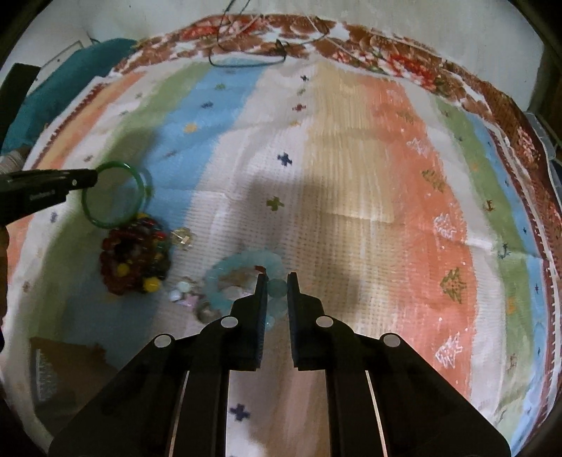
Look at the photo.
Can you tell if the point at (379, 322) is more than 6.9 centimetres away from the camera?
Answer: yes
Between the point at (328, 251) and the point at (424, 128), how much farther out is the latter? Measure in cm.
Answer: roughly 10.7 centimetres
How far is the point at (237, 97) away from the point at (357, 321)? Measure in cm.
Answer: roughly 32.9 centimetres
what is distance of the point at (237, 97) to the camera
Measure in cm.
Answer: roughly 28.4 centimetres
From the camera, how far is the point at (357, 321)? Measure in cm.
Answer: roughly 14.9 centimetres
how far away is the point at (264, 358) from the point at (379, 322)
Measure in cm.
Answer: roughly 9.3 centimetres
The point at (264, 358) is less than 10 centimetres from camera, true?
Answer: no
